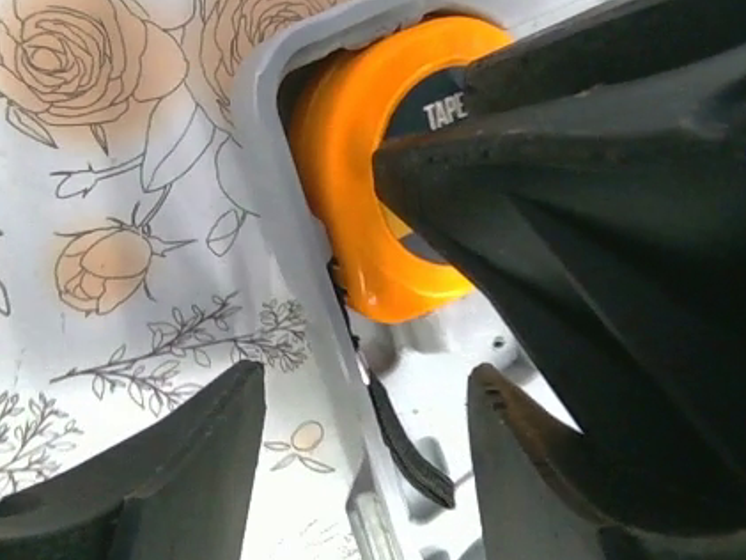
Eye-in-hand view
For the fingers to line up with the tape measure at column 397, row 87, the hand should shift 0.3 inches right.
